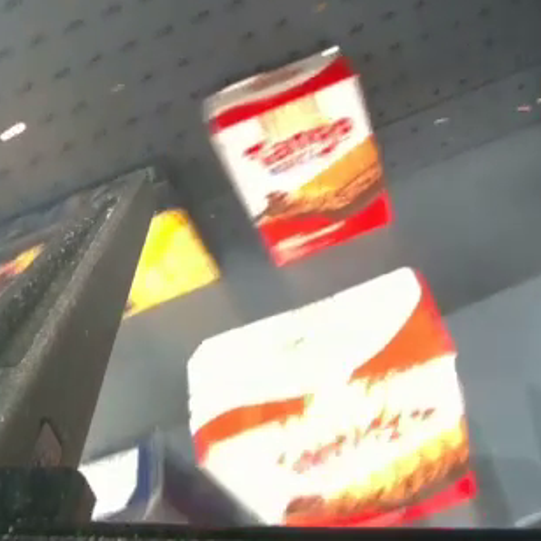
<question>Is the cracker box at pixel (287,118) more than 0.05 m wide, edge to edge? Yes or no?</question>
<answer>Yes.</answer>
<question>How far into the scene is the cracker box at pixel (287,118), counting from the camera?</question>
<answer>~0.371 m.</answer>
